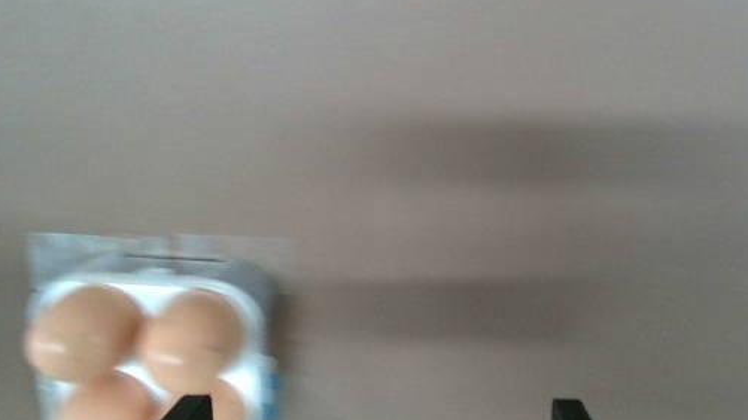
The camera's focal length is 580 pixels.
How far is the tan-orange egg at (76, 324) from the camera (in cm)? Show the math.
Physical size ≈ 3.7 cm
Edges: (58, 299), (108, 368)
Size in the image = √((108 - 58)² + (368 - 299)²) = 85 px
Depth = focal length × physical size / size in the image = 580 × 3.7 / 85 = 25.2 cm
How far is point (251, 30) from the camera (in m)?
0.262
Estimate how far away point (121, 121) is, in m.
0.272
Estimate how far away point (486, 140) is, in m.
0.277
